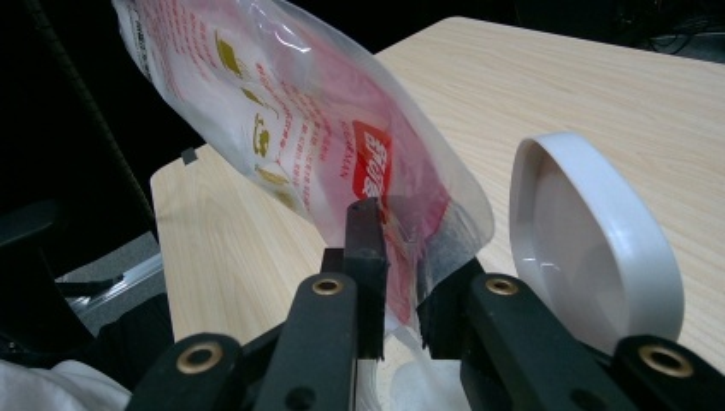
the camera and the spot at pixel 204,274 less than 30 cm apart? (Y/N) N
the camera and the spot at pixel 264,148 less than 6.6 cm apart? (Y/N) N
the camera and the spot at pixel 43,26 less than 80 cm apart? (Y/N) Y
the camera and the spot at pixel 436,204 less than 20 cm apart? (Y/N) Y
the camera and the spot at pixel 455,79 less than 20 cm apart? (Y/N) N
the camera and the spot at pixel 271,93 less than 30 cm apart? (Y/N) Y
